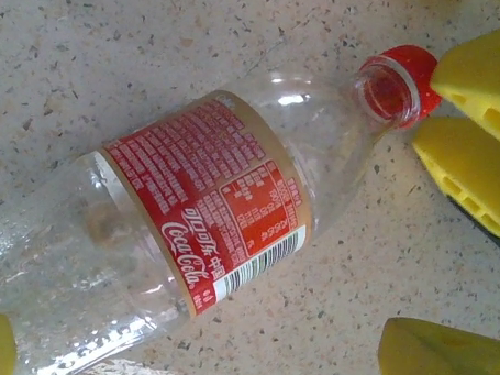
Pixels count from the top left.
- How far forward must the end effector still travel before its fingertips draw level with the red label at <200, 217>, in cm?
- 3.0 cm
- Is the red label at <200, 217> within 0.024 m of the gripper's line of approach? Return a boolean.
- True
